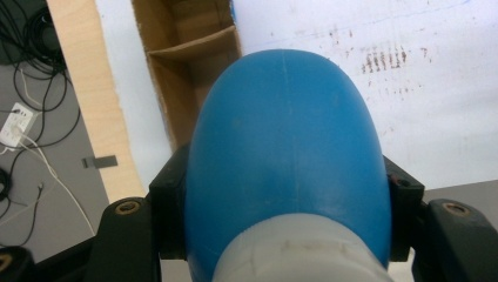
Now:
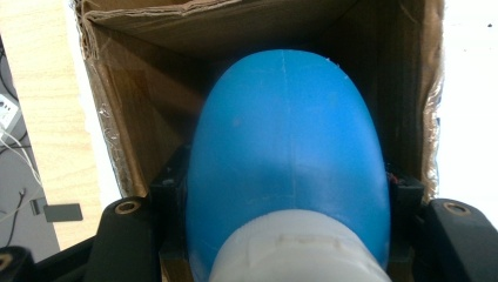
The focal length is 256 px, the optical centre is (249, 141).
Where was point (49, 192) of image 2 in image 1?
[95, 149]
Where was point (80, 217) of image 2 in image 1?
[116, 164]
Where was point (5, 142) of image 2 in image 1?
[23, 144]
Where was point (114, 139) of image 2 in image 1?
[155, 88]
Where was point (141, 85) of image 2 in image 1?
[160, 72]
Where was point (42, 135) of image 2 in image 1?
[91, 114]
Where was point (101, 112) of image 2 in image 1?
[151, 79]
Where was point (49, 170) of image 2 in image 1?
[95, 136]
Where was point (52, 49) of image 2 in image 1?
[95, 62]
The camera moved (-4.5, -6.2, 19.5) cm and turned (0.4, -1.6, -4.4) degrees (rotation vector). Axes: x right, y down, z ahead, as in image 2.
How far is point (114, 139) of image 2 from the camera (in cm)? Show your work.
In image 1: (155, 88)
Lens distortion: small
Corrected for the turn = (155, 88) rotated by (-0.4, 1.6, 4.4) degrees = (167, 84)
Disparity in y = 84 - 139 = -55 px
Pixels from centre = 84 - 141 = -57 px
Depth = (focal length * move down - pixels from centre * move ahead) / disparity = (256 * (-6.2) - (-57) * 19.5) / (-55) = (-1587.2 - (-1111.5)) / (-55) = -475.7 / (-55) = 8.6 cm
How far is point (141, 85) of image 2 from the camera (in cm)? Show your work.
In image 1: (160, 72)
Lens distortion: small
Corrected for the turn = (160, 72) rotated by (-0.4, 1.6, 4.4) degrees = (173, 68)
Disparity in x = 173 - 141 = 32 px
Pixels from centre = 173 - 249 = -76 px
Depth = (focal length * move right - pixels from centre * move ahead) / disparity = (256 * (-4.5) - (-76) * 19.5) / 32 = (-1152 - (-1482)) / 32 = 330 / 32 = 10.3 cm
